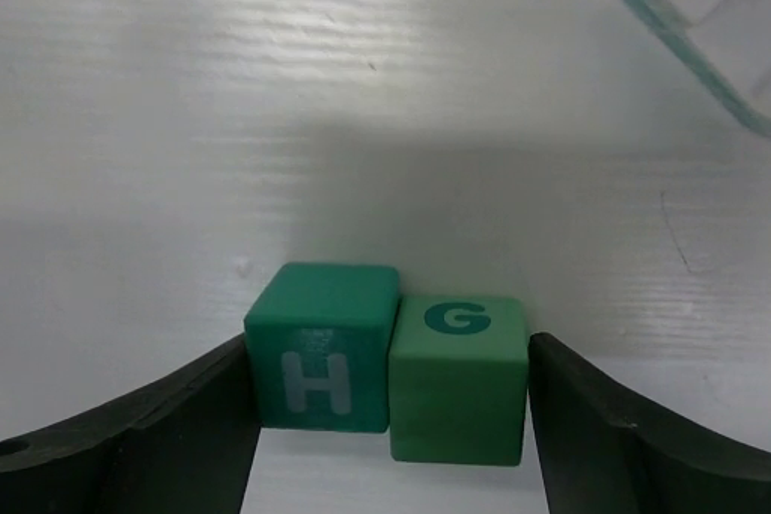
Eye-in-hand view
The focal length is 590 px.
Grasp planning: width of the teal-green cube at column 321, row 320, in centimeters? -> about 3.0 cm
